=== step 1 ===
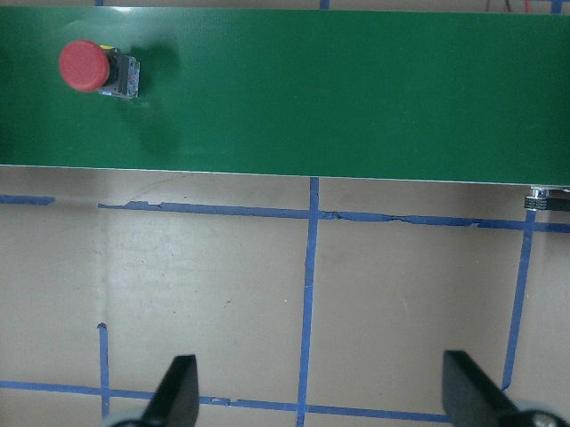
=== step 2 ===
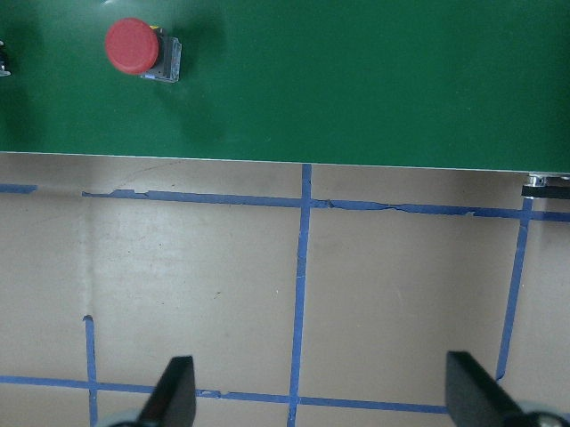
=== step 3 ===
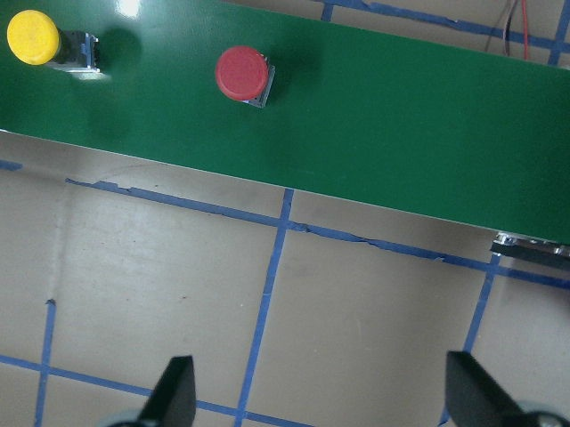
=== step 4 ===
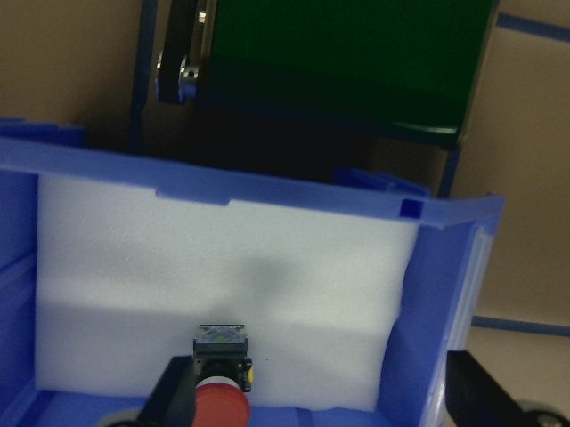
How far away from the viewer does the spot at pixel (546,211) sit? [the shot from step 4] Roughly 339 mm.
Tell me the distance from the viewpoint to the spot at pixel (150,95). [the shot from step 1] Roughly 386 mm.
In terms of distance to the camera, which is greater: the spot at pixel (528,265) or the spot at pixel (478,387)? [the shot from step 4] The spot at pixel (528,265).
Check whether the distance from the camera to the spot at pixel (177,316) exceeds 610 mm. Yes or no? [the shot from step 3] No.
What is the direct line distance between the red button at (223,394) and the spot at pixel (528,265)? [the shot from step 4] Roughly 270 mm.
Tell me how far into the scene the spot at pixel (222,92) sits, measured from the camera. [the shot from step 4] Roughly 227 mm.
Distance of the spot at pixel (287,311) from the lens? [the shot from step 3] Roughly 477 mm.
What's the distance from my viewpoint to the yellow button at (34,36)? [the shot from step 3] Roughly 308 mm.
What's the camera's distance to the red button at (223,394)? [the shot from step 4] Roughly 248 mm.
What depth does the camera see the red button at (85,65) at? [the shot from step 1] Roughly 331 mm.
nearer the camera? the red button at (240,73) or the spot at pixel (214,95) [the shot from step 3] The red button at (240,73).
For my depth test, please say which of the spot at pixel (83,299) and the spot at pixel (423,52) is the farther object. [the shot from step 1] The spot at pixel (83,299).
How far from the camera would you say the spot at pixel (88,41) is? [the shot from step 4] Roughly 277 mm.
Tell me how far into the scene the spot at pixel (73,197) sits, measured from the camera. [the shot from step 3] Roughly 466 mm.
